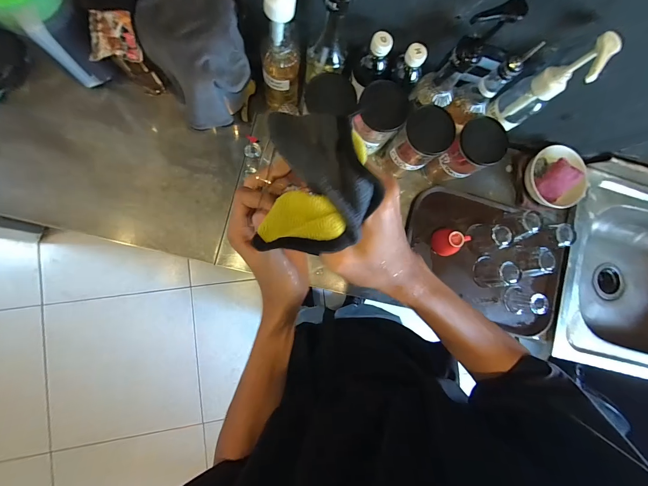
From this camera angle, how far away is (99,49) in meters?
0.516

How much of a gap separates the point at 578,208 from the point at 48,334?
6.433 ft

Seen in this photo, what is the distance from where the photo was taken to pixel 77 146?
0.656 m

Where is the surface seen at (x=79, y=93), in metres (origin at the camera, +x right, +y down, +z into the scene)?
(-0.537, -0.329, 0.661)

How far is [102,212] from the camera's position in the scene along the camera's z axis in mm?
670

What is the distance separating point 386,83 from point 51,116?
2.335 ft

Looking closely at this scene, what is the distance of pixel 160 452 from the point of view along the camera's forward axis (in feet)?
4.697

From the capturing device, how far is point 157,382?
4.499 ft

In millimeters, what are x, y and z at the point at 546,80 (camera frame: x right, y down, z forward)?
(362, -264, 489)

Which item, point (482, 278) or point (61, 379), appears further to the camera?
point (61, 379)

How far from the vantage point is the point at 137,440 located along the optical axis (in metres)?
1.398

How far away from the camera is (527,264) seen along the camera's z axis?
746mm

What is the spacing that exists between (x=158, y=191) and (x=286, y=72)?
371mm

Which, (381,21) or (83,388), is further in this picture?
(83,388)

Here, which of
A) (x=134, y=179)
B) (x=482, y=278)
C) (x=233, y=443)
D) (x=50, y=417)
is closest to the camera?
(x=233, y=443)

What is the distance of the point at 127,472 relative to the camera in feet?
4.525

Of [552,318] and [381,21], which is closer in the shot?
[381,21]

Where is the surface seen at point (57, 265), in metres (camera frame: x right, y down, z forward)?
(-1.169, 0.100, 1.323)

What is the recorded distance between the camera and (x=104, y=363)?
1.362m

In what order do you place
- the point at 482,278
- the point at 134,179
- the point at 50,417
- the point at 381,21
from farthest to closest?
1. the point at 50,417
2. the point at 482,278
3. the point at 134,179
4. the point at 381,21

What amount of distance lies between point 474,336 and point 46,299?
1.657 m

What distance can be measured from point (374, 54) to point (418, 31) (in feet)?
0.254

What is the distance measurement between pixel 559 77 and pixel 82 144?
36.08 inches
